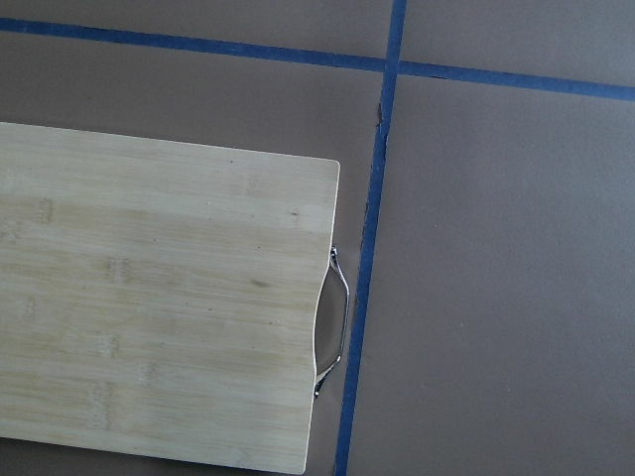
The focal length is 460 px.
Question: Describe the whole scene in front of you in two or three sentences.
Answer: A pale wooden board with a curved metal handle on its right edge lies on a grey-brown surface, partly cut off by the left side of the view. Blue lines cross the surface, one running above the board and another running down past its right side. The area to the right of the board is empty.

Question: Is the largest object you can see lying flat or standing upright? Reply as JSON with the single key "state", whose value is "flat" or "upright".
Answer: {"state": "flat"}

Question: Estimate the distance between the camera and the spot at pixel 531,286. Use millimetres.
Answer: 359

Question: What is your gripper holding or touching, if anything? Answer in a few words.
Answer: Nothing that can be seen.

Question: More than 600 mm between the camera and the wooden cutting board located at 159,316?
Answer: no

